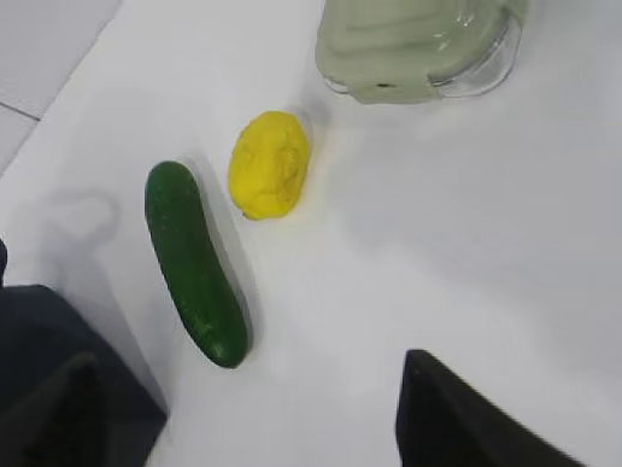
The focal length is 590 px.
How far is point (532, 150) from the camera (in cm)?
28.7
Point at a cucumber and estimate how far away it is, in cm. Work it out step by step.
Position in the image: (207, 307)
Edge pixels: (164, 277), (217, 258)
Size in pixels = √((217 − 164)² + (277 − 258)²) = 56 px
Actual size ≈ 3.8 cm
Depth = focal length × actual size / size in pixels = 590 × 3.8 / 56 = 40.0 cm
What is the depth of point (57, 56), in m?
0.628
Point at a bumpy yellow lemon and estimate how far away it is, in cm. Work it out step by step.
Position in the image: (271, 153)
Edge pixels: (258, 218), (280, 112)
Size in pixels = √((280 − 258)² + (218 − 112)²) = 108 px
Actual size ≈ 6.6 cm
Depth = focal length × actual size / size in pixels = 590 × 6.6 / 108 = 36.1 cm
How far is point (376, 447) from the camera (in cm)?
31.0
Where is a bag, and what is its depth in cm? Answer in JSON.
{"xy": [12, 431], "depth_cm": 8.7}
